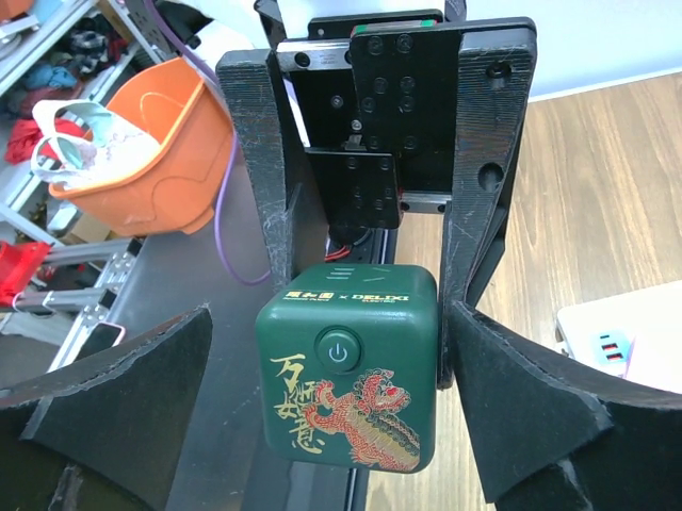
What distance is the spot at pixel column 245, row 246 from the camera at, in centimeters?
Along the camera's viewing axis, the spot at pixel column 245, row 246 is 71.2 centimetres out.
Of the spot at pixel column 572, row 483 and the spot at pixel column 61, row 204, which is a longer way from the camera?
Of the spot at pixel column 572, row 483 and the spot at pixel column 61, row 204, the camera is farther from the spot at pixel column 61, row 204.
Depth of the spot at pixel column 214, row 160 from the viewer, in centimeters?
Measured from the camera, the spot at pixel column 214, row 160 is 78.9 centimetres away.
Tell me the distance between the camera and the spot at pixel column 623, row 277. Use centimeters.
The estimated depth of the spot at pixel column 623, row 277 from the camera is 45.1 centimetres.
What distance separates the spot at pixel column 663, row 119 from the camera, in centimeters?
The camera is separated from the spot at pixel column 663, row 119 by 54.4 centimetres.
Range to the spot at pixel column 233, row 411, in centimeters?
Along the camera's viewing axis, the spot at pixel column 233, row 411 is 54.0 centimetres out.
